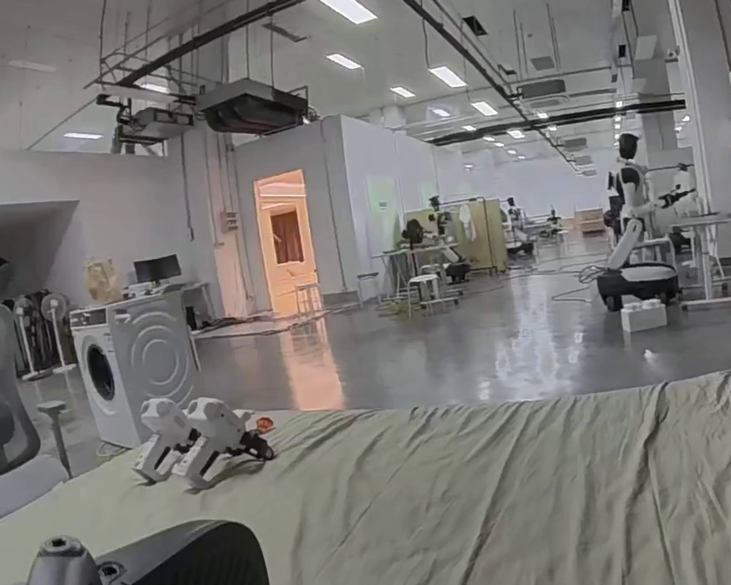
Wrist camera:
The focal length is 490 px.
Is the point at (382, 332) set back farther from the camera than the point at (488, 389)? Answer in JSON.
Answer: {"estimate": true}
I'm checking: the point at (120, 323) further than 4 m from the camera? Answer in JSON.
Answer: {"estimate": false}
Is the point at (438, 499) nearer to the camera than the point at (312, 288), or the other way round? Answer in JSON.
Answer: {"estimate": "point at (438, 499)"}
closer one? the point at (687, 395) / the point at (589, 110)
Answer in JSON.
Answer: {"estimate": "point at (687, 395)"}
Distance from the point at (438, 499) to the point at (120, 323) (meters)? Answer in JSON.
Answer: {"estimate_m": 2.47}
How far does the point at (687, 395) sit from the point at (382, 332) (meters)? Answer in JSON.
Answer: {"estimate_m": 4.43}
